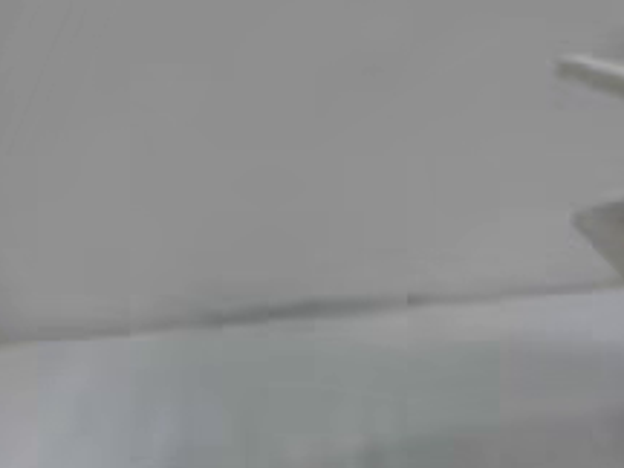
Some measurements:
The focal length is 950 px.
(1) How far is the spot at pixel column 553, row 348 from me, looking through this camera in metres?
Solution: 0.597 m
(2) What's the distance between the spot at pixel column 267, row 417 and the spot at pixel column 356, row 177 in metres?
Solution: 0.211 m
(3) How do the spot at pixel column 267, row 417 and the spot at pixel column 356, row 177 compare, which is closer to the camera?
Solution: the spot at pixel column 267, row 417
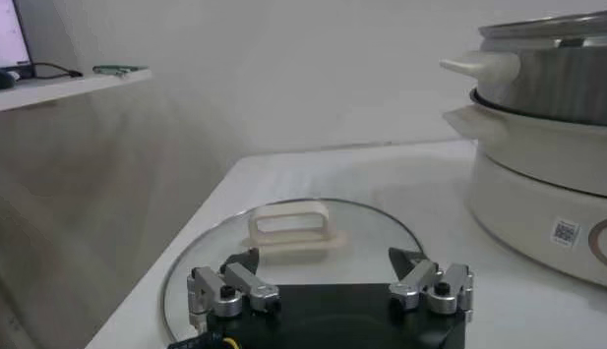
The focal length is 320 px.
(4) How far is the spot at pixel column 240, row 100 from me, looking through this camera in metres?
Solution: 0.693 m
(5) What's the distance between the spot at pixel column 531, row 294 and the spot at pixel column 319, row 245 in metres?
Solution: 0.196 m
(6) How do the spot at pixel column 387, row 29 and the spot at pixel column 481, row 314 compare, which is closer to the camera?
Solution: the spot at pixel column 481, row 314
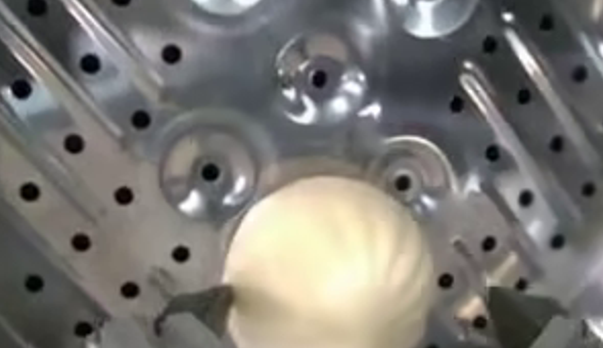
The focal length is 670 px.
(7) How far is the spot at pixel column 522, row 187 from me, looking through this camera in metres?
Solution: 0.260 m
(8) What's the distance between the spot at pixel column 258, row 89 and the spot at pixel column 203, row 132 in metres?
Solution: 0.025 m
